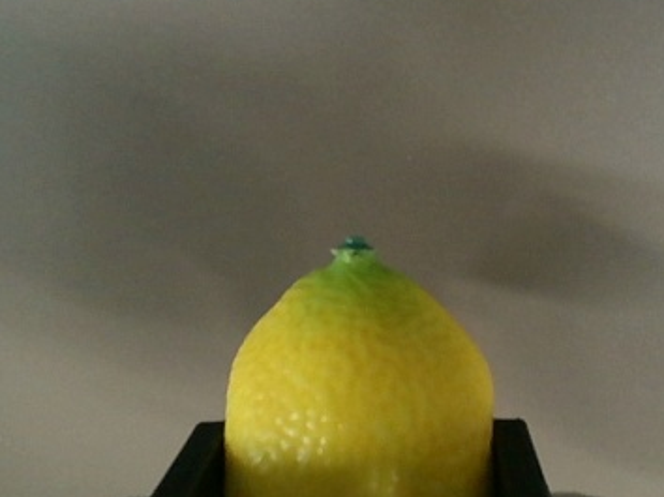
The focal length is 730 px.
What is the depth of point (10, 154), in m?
0.238
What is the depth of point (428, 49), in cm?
18.4
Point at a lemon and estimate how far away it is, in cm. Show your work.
Position in the image: (361, 387)
Edges: (226, 435), (490, 435)
Apparent span = 490 - 226 = 264 px
Physical span ≈ 5.0 cm
Distance = focal length * physical span / apparent span = 730 * 5.0 / 264 = 13.8 cm
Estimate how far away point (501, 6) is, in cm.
17.4
